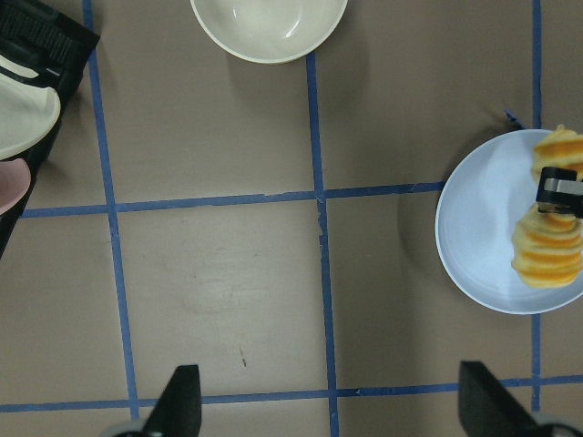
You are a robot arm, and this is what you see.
Compute the depth of the point at (121, 215) in camera coordinates. I need it in mm. Answer: Estimated at 486 mm.
Estimate, in the real 3D scene, the distance from the point at (528, 165) to the point at (365, 273). I need it in mm. Answer: About 216 mm, straight-line.
Report the depth value at the point at (165, 186). I need it in mm. Answer: Looks like 481 mm.
Where along the depth axis is the point at (365, 273), counting from the camera? I need it in mm. Answer: The point at (365, 273) sits about 489 mm away.
Say the depth of the point at (157, 261). I need it in mm. Answer: The point at (157, 261) sits about 492 mm away.
Please give distance of the point at (165, 186) from the point at (121, 215). I need it in mm. Answer: They're about 62 mm apart.
